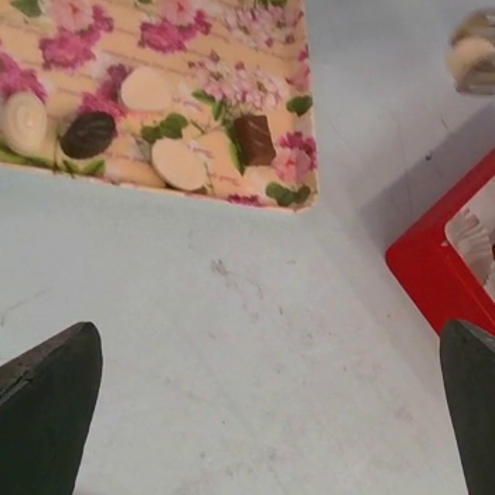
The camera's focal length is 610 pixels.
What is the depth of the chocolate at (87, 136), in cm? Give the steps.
Physical size ≈ 3.6 cm
Opposite edges: (68, 156), (109, 115)
Size in pixels = sqrt((109 - 68)^2 + (156 - 115)^2) = 58 px
Depth = focal length * physical size / size in pixels = 610 * 3.6 / 58 = 37.9 cm
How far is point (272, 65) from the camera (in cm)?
48.1
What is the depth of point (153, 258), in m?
0.39
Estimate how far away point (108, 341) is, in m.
0.36
